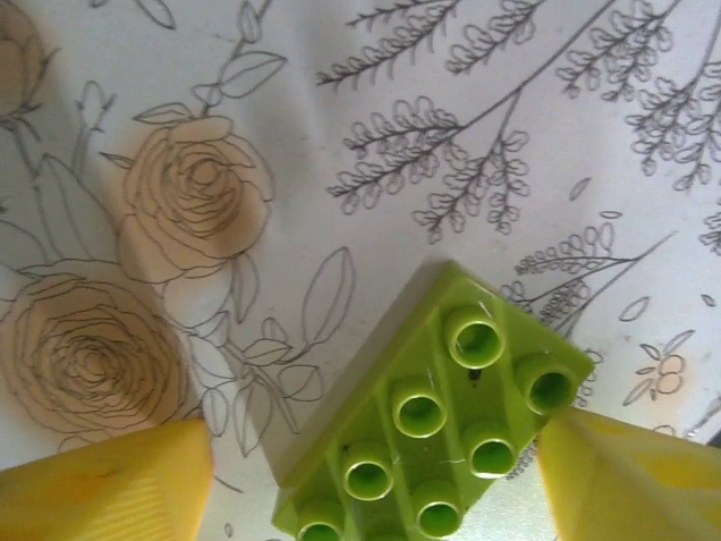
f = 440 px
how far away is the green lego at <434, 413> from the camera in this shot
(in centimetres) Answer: Around 7.8 centimetres.
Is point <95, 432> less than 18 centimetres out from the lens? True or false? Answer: True
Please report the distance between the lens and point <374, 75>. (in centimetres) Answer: I'd say 7.5 centimetres.
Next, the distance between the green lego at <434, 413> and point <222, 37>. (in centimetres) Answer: Estimated: 7.4 centimetres.
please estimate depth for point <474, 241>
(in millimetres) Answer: Depth: 82 millimetres.
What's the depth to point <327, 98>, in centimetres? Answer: Somewhere near 7.6 centimetres.
